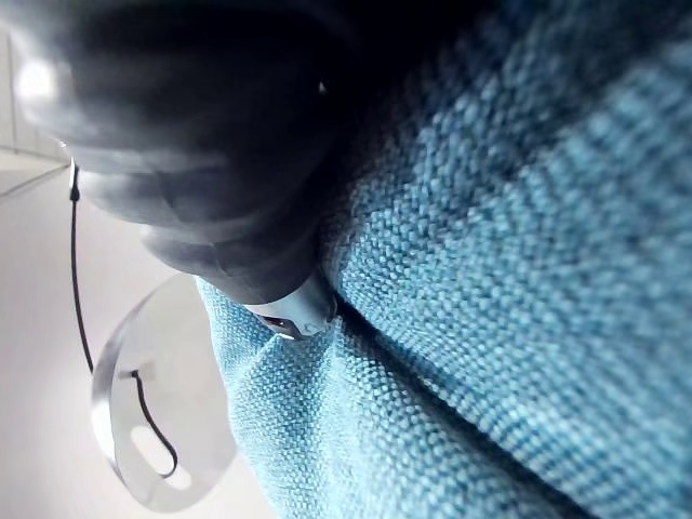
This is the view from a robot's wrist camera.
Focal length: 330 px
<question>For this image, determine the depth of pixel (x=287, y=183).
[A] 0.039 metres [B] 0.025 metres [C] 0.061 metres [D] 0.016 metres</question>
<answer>C</answer>
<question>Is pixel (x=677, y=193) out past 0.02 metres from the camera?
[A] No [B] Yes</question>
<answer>B</answer>
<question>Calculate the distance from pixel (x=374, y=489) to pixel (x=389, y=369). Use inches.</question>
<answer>0.9 inches</answer>
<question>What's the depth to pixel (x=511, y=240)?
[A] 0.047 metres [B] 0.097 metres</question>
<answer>A</answer>
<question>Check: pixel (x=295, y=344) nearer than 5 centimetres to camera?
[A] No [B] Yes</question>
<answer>A</answer>
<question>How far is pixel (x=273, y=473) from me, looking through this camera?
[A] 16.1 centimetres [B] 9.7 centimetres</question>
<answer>B</answer>
